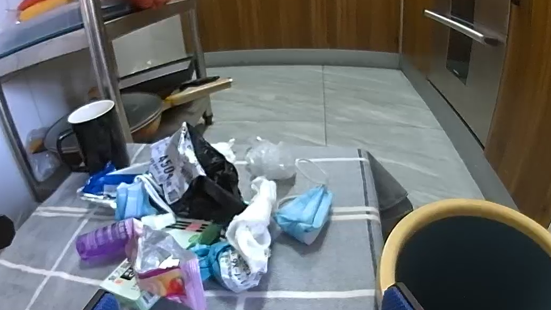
Query: Turn the picture a quarter turn counterclockwise: would the purple bottle at column 105, row 242 be below or above the blue face mask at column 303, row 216?
Result: below
Query: To widen the gap between the purple bottle at column 105, row 242 and the blue face mask by moving only the purple bottle at column 105, row 242, should it be shoved right or left in the image?
Result: left
